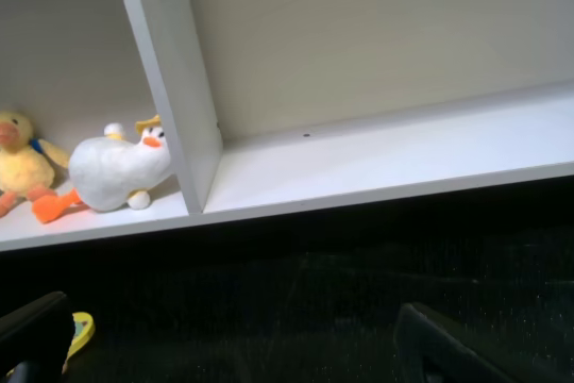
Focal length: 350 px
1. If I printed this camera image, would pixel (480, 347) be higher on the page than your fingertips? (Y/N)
N.
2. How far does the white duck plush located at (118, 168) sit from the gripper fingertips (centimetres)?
That's about 26.7 cm.
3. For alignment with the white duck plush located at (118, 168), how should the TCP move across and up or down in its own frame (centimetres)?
Move the gripper 12.0 cm left and 6.3 cm down.
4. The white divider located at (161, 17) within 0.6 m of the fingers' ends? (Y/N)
Y
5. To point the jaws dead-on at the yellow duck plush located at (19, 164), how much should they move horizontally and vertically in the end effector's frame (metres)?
It's 0.274 m left and 0.095 m down.
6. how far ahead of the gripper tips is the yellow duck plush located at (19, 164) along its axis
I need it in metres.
Looks like 0.313 m.
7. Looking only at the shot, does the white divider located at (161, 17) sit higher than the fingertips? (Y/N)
Y.
